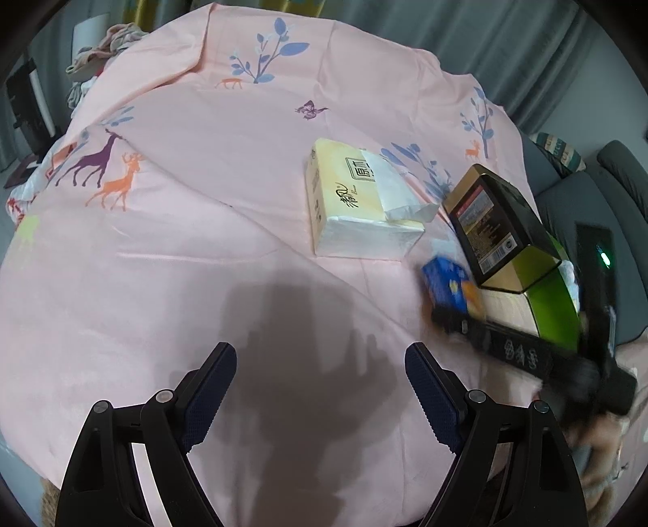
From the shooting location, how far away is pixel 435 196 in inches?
13.55

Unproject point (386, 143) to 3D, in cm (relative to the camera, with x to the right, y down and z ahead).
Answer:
(11.5, -24.0, 39.1)

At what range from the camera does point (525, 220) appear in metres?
0.220

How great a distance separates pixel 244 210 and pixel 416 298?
178 millimetres

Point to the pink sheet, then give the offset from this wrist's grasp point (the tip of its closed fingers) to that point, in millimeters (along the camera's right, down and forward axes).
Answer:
(195, 211), offset (-108, -92, 58)

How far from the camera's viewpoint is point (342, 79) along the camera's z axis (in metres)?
0.423

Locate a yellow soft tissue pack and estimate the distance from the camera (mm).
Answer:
(352, 207), 184 mm

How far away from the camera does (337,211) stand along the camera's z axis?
180 mm

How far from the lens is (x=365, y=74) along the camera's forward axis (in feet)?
1.387

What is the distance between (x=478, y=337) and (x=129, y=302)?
23.5 cm

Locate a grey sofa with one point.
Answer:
(587, 203)

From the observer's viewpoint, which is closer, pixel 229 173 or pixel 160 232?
pixel 160 232

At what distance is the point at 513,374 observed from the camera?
0.681 feet

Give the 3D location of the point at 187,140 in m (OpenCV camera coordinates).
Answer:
(-0.164, -0.168, 0.241)

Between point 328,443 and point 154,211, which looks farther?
point 154,211

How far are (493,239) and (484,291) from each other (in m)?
0.066

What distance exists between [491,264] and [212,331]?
28.6cm

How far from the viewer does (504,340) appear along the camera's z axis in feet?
0.378

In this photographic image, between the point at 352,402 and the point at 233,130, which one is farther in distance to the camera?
the point at 233,130

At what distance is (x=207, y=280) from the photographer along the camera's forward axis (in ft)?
0.547

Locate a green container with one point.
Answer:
[555, 312]
